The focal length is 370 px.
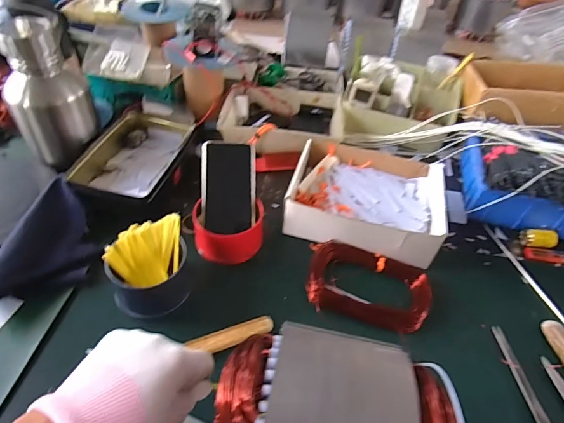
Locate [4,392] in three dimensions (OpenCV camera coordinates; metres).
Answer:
(-0.306, 0.200, 0.408)

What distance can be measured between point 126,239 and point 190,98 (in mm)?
418

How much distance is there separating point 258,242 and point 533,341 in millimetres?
410

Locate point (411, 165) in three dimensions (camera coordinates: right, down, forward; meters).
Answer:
(0.230, -0.081, 0.655)

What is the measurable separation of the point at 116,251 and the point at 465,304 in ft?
1.62

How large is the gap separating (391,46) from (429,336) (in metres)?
0.65

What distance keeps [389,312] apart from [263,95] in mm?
539

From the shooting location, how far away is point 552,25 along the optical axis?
3.544ft

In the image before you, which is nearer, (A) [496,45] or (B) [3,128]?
(B) [3,128]

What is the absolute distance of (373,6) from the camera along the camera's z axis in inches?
48.32

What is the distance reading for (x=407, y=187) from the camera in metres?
0.65

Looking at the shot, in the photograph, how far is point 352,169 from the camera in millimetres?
671

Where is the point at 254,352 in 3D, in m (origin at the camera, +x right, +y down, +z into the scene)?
(-0.021, 0.109, 0.286)

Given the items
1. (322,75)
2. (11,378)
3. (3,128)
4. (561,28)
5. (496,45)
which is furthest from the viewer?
(496,45)

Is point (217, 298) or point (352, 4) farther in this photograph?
point (352, 4)

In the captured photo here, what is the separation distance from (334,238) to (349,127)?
322 millimetres

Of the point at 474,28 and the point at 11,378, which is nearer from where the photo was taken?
the point at 11,378

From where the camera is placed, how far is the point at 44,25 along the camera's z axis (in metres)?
0.55

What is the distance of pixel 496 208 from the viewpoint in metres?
0.66

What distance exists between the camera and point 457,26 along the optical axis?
4.223ft

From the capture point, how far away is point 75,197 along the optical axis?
1.827 feet

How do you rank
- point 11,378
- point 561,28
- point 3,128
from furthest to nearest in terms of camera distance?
point 561,28, point 3,128, point 11,378

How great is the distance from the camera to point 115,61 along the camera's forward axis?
806 millimetres
